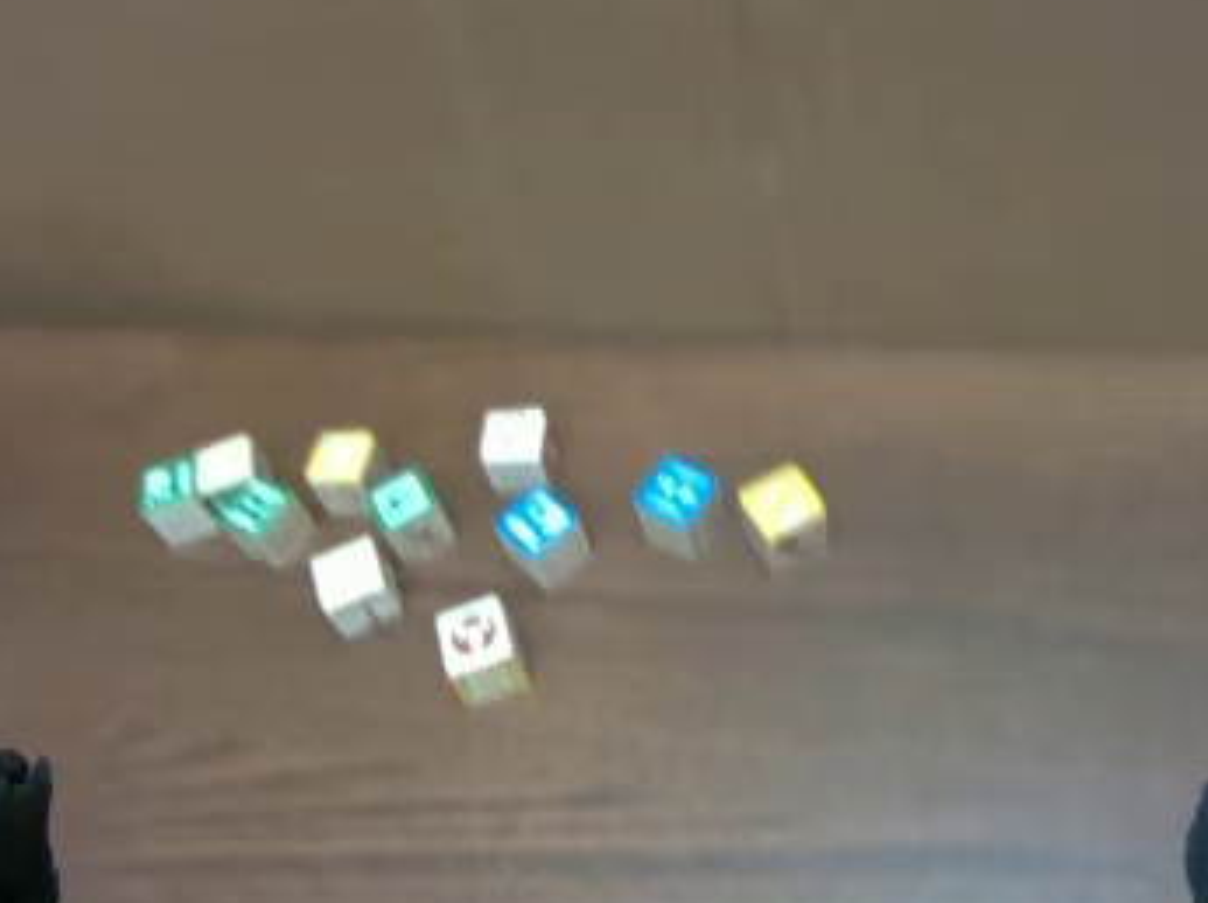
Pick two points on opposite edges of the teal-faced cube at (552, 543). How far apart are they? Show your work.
True size ≈ 4.3 cm
Opposite edges: (513, 504), (578, 569)
Size in the image = √((578 − 513)² + (569 − 504)²) = 92 px
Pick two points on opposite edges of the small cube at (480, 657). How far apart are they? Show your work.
True size ≈ 4.4 cm
Opposite edges: (464, 607), (495, 700)
Size in the image = √((495 − 464)² + (700 − 607)²) = 98 px
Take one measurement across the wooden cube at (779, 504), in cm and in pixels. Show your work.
True size ≈ 4.1 cm
Opposite edges: (764, 474), (805, 555)
Size in the image = √((805 − 764)² + (555 − 474)²) = 91 px
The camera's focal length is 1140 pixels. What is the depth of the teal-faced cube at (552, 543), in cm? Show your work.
Distance = focal length × true size / size in the image = 1140 × 4.3 / 92 = 53.3 cm
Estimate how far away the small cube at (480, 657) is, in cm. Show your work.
Distance = focal length × true size / size in the image = 1140 × 4.4 / 98 = 51.2 cm
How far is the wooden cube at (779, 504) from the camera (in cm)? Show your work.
Distance = focal length × true size / size in the image = 1140 × 4.1 / 91 = 51.4 cm
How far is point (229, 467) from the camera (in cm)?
59.1
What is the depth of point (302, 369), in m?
0.676
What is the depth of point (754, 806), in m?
0.455
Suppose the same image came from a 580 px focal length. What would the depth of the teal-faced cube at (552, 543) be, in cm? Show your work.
Distance = focal length × true size / size in the image = 580 × 4.3 / 92 = 27.1 cm
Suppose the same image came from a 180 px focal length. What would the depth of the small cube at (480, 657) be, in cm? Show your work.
Distance = focal length × true size / size in the image = 180 × 4.4 / 98 = 8.1 cm
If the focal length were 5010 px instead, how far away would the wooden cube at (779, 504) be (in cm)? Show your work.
Distance = focal length × true size / size in the image = 5010 × 4.1 / 91 = 225.7 cm
